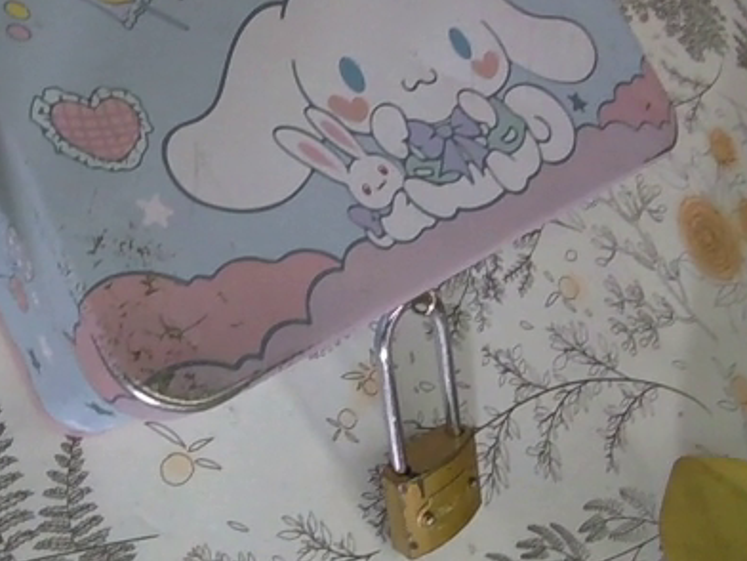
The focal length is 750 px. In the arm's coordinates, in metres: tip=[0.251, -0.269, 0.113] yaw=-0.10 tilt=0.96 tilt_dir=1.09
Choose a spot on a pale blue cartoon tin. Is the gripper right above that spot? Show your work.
Pale blue cartoon tin: pixel (250, 48)
Going straight down, the gripper lands at: (93, 528)
Error right in the image ≈ 0.004 m
Error up in the image ≈ 0.084 m
Image right, in the arm's axes = (cos(yaw), sin(yaw)) = (cos(-0.10), sin(-0.10)) = (0.995, -0.100)
Image up, in the arm's axes = (-sin(yaw), cos(yaw)) = (0.100, 0.995)
Move = error right × image right + error up × image up = 0.004 × (0.995, -0.100) + 0.084 × (0.100, 0.995) = (0.012, 0.083) m
Target = tip + move = (0.251, -0.269) + (0.012, 0.083) = (0.263, -0.186) m
Length of the move = √(0.012² + 0.083²) = 0.084 m
Lined up (within 0.02 m)? 0.084 ≥ 0.02, so no
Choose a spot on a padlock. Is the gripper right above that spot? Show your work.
Padlock: pixel (431, 487)
Going straight down, the gripper lands at: (93, 528)
Error right in the image ≈ 0.082 m
Error up in the image ≈ 0.009 m
Image right, in the arm's axes = (cos(yaw), sin(yaw)) = (cos(-0.10), sin(-0.10)) = (0.995, -0.100)
Image up, in the arm's axes = (-sin(yaw), cos(yaw)) = (0.100, 0.995)
Move = error right × image right + error up × image up = 0.082 × (0.995, -0.100) + 0.009 × (0.100, 0.995) = (0.082, 0.001) m
Target = tip + move = (0.251, -0.269) + (0.082, 0.001) = (0.333, -0.268) m
Length of the move = √(0.082² + 0.001²) = 0.082 m
Lined up (within 0.02 m)? 0.082 ≥ 0.02, so no
